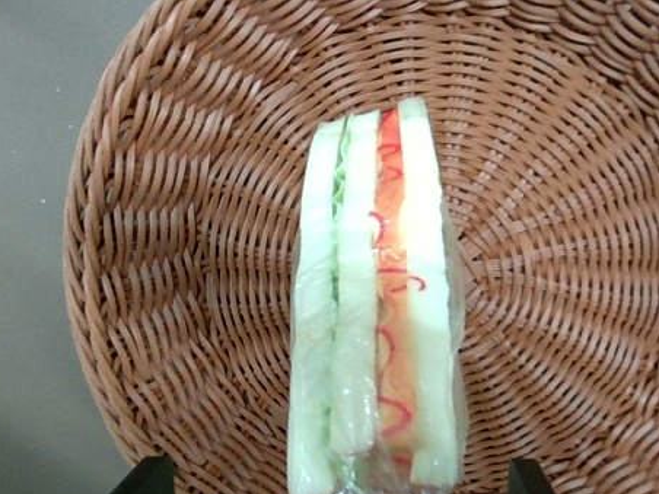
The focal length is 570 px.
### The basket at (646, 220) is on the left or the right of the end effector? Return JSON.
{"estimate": "right"}

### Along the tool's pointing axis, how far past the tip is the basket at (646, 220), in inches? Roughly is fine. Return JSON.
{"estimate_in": 4}

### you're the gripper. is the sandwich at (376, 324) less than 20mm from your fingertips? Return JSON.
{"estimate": false}

